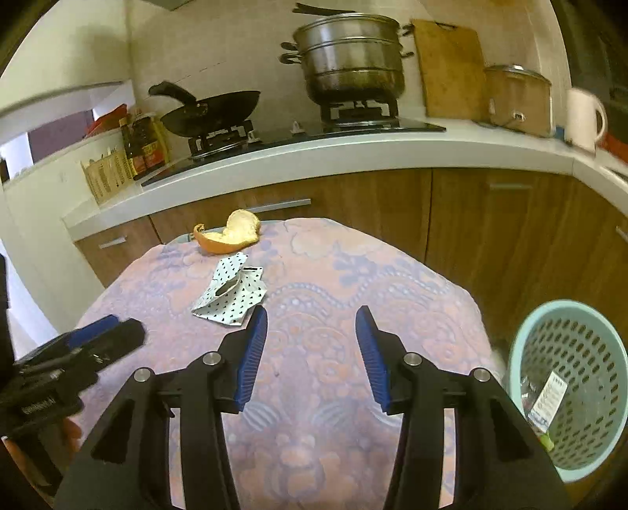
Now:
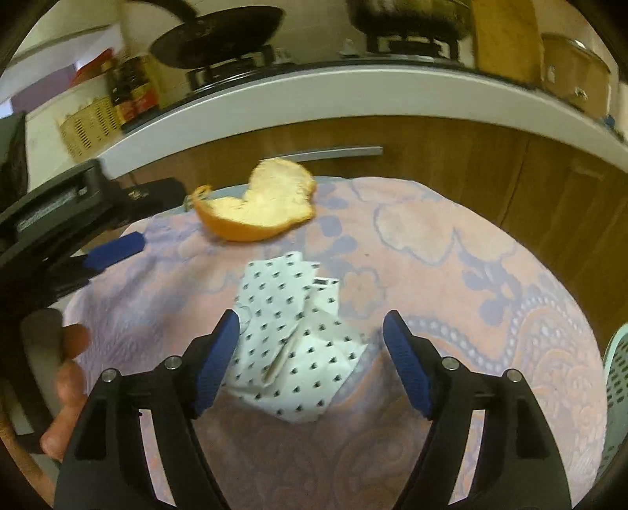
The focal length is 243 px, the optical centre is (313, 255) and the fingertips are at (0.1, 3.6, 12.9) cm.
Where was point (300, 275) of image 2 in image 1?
[240, 260]
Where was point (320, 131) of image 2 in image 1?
[273, 191]
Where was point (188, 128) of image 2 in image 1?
[189, 189]
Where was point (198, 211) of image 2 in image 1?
[197, 237]
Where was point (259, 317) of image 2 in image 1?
[220, 281]
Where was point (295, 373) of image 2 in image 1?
[234, 304]
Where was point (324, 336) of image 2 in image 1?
[250, 289]
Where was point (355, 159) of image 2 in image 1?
[297, 208]
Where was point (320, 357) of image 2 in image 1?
[246, 297]
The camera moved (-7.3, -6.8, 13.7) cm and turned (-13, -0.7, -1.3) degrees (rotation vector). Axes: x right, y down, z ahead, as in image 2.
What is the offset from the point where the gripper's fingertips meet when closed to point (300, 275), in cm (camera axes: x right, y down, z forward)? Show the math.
Match in image 1: (240, 260)
Lens distortion: small
Without the rotation = (240, 260) rotated by (13, 0.7, 1.3) degrees = (242, 203)
Disparity in y = 203 - 275 = -72 px
Pixels from centre = 203 - 255 = -52 px
Depth = (focal length * move down - pixels from centre * move ahead) / disparity = (243 * (-6.8) - (-52) * 13.7) / (-72) = (-1652.4 - (-712.4)) / (-72) = -940 / (-72) = 13.1 cm
Right of the camera = (x - centre x) * depth / focal length = (300 - 313) * 13.1 / 243 = -0.7 cm
Down from the camera = (y - centre y) * depth / focal length = (275 - 255) * 13.1 / 243 = 1.1 cm
Offset = (right, down, depth) - fingertips = (-0.7, 1.1, 13.1) - (0.1, 3.6, 12.9) = (-0.8, -2.5, 0.2) cm
Between the fingers? no
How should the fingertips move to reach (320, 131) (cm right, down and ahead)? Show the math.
Match in image 1: (273, 191)
Lens distortion: too large to triangulate
Depth ~ 24.6 cm
Right of the camera ~ 0.9 cm
Down from the camera ~ -13.9 cm
Offset = (right, down, depth) - fingertips = (0.9, -13.9, 24.6) - (0.1, 3.6, 12.9) = (0.8, -17.5, 11.7) cm
Between the fingers? no
